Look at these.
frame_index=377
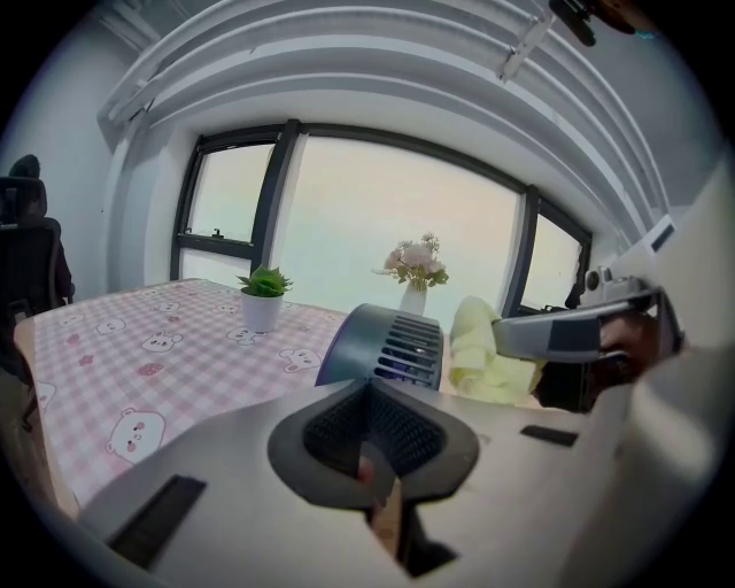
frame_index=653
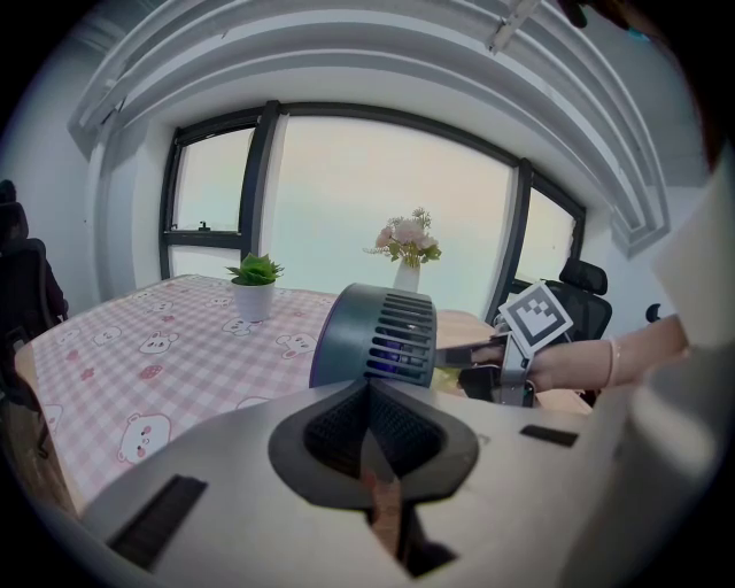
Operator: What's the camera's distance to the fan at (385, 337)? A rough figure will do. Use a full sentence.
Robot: In camera coordinates, the fan at (385, 337) has a depth of 0.12 m.
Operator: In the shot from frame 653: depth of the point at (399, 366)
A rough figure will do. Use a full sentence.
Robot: The point at (399, 366) appears at a camera distance of 0.12 m.
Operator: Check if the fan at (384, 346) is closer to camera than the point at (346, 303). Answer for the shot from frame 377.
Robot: yes
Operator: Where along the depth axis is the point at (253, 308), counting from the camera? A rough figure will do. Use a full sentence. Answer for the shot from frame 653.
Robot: The camera sees the point at (253, 308) at a depth of 0.37 m.
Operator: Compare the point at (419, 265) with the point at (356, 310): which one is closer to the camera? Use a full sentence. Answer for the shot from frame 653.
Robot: Of the point at (419, 265) and the point at (356, 310), the camera is closer to the point at (356, 310).
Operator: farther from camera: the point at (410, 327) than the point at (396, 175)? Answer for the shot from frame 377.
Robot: no
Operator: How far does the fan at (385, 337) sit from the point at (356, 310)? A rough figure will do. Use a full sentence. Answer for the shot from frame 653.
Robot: distance from the point at (356, 310) to the fan at (385, 337) is roughly 0.03 m
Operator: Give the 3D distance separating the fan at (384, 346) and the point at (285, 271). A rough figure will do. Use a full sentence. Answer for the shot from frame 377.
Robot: The real-world distance between the fan at (384, 346) and the point at (285, 271) is approximately 1.10 m.
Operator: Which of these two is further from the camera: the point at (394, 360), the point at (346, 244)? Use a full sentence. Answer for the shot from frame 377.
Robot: Between the point at (394, 360) and the point at (346, 244), the greater distance from the camera belongs to the point at (346, 244).
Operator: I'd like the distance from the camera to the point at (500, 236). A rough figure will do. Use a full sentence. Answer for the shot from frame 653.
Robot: The distance between the lens and the point at (500, 236) is 0.99 m.
